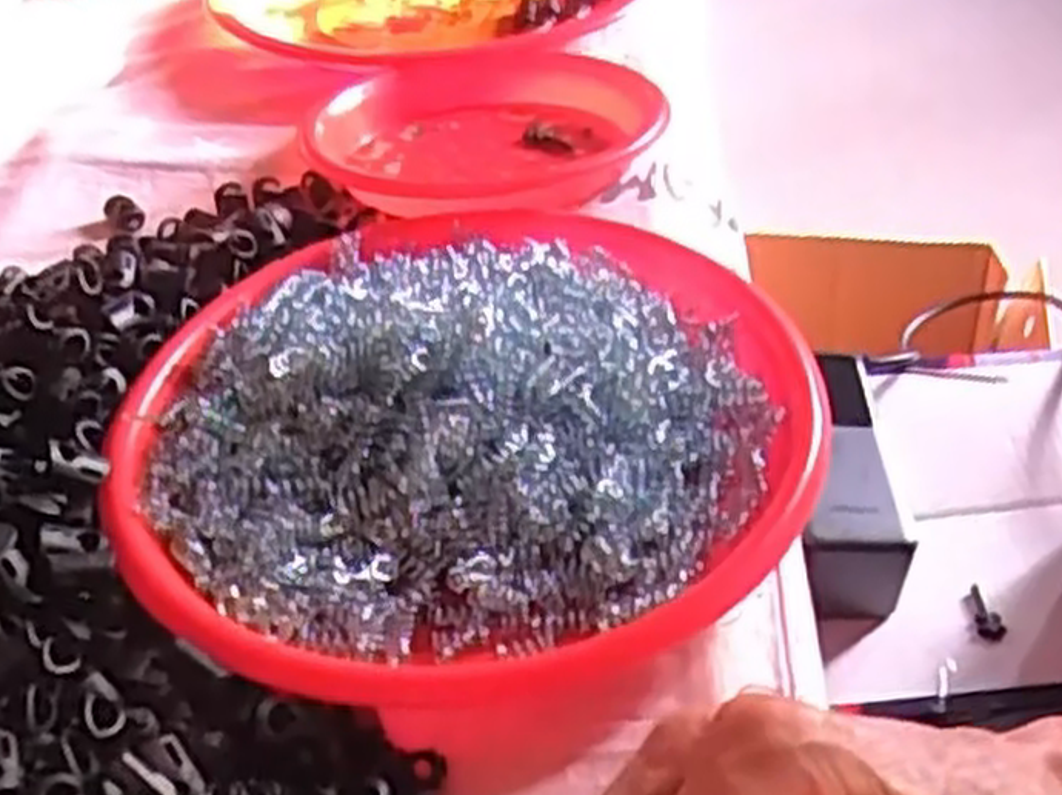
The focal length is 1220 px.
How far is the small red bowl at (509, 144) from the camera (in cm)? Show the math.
Opposite edges: (303, 144), (666, 125)
Actual size ~ 16.8 cm
Apparent size = sqrt((666 - 303)**2 + (144 - 125)**2) = 363 px
Depth = focal length * actual size / apparent size = 1220 * 16.8 / 363 = 56.5 cm
